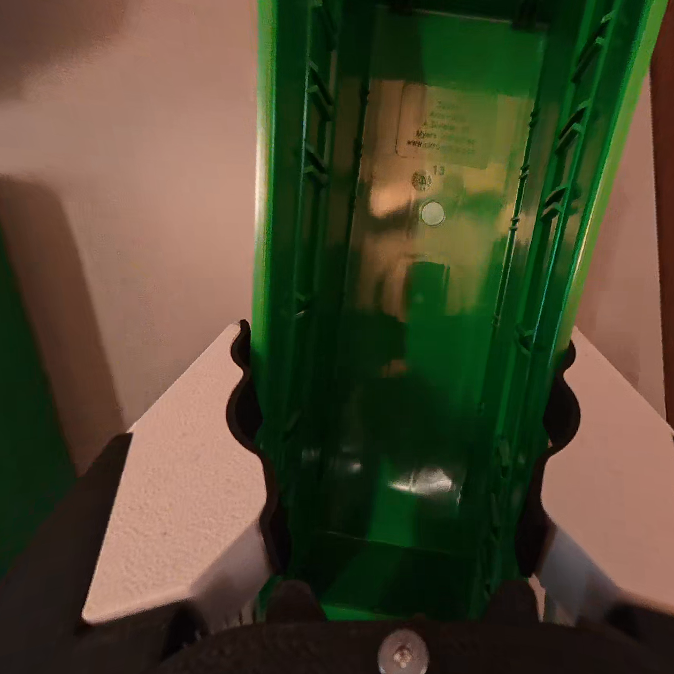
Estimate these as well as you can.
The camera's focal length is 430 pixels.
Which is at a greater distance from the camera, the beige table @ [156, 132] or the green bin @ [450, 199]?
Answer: beige table
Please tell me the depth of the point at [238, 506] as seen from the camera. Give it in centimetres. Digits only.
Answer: 7.3
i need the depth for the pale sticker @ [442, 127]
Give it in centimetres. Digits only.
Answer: 19.1
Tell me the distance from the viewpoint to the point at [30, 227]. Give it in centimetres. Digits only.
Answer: 36.7
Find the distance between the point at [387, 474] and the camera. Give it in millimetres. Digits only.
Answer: 220
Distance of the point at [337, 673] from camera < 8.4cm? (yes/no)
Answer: Yes.
